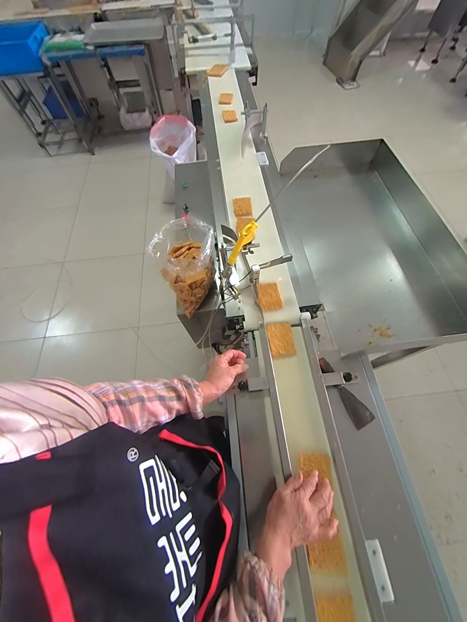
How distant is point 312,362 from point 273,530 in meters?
0.348

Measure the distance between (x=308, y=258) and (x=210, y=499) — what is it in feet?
2.372

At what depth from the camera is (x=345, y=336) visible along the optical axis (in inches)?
26.14

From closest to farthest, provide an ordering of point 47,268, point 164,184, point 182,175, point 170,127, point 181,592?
point 181,592 → point 182,175 → point 170,127 → point 47,268 → point 164,184

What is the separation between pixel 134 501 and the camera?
0.761 feet

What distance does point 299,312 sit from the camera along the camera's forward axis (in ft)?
2.262

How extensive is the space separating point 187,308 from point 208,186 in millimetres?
615

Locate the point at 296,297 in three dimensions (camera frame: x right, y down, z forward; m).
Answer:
(0.197, -0.041, 0.714)

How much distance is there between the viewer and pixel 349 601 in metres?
0.406

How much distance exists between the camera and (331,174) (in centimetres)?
100.5

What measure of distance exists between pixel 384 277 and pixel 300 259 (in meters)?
0.275

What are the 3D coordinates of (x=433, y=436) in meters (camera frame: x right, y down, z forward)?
(1.094, 0.690, 1.263)

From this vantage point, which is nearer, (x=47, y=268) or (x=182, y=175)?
(x=182, y=175)

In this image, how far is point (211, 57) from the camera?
155.3 centimetres

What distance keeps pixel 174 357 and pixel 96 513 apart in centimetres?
128.3

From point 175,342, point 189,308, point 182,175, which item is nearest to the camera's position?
point 189,308

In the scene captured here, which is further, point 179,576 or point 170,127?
point 170,127

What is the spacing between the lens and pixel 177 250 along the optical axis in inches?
31.78

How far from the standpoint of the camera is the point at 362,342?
0.644 m

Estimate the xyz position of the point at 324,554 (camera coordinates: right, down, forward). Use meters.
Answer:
(0.176, 0.473, 0.448)

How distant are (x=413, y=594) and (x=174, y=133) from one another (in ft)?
8.149

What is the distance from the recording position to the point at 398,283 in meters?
0.740

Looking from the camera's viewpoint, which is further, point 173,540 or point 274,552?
point 274,552
